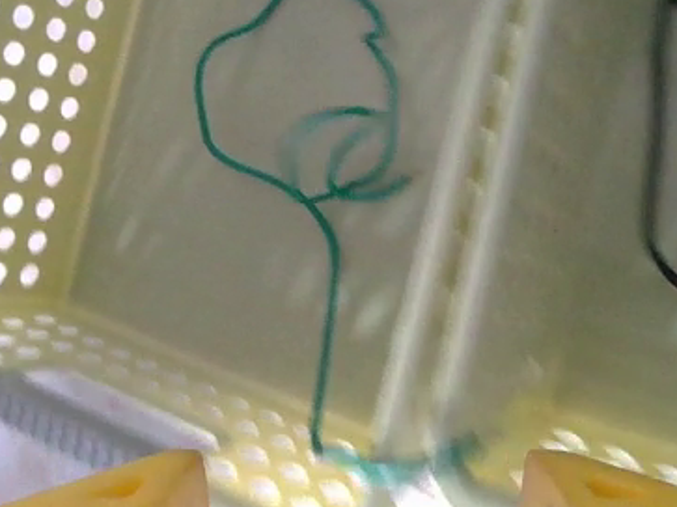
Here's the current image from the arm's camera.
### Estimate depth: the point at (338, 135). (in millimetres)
276 mm

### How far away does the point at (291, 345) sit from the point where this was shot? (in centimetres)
28.1 cm

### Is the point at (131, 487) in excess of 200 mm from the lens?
no

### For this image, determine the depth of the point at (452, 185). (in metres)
0.169 m

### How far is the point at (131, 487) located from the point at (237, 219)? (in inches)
8.5 in

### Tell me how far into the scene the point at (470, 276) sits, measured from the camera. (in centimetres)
16.8 cm

